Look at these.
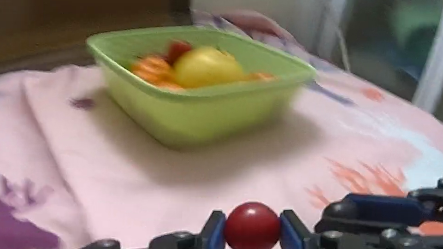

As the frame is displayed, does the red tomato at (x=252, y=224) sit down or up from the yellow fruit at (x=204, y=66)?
down
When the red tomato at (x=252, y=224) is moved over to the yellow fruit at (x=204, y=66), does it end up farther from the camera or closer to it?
farther
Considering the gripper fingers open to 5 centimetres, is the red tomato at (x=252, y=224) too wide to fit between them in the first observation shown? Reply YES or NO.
NO
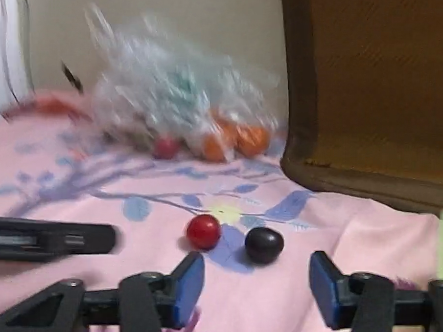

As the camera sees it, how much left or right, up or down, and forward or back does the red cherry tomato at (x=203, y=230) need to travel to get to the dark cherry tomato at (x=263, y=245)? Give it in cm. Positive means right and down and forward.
[4.1, 0.7, -1.3]
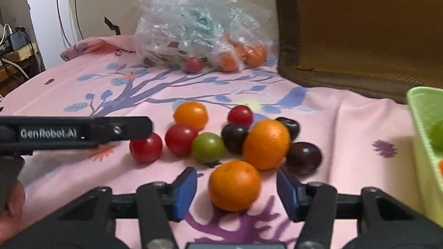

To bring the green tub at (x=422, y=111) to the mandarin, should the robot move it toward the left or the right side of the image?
left
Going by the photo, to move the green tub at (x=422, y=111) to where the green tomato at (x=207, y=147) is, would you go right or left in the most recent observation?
left
